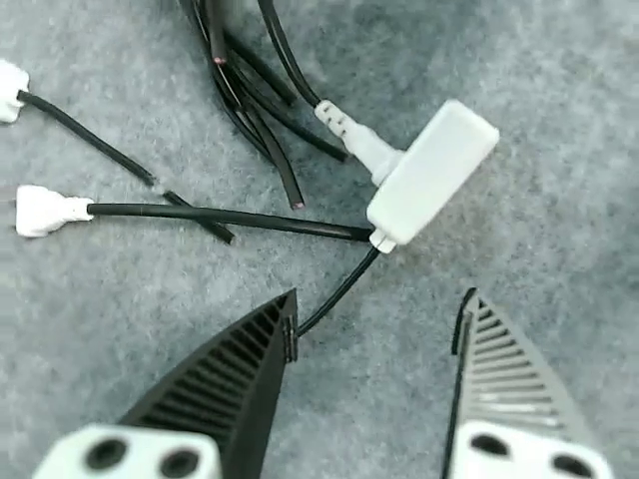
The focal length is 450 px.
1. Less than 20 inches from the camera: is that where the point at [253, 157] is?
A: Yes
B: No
A
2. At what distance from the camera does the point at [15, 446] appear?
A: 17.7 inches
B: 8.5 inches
B
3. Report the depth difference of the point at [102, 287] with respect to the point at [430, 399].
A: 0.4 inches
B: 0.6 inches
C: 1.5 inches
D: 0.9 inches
C
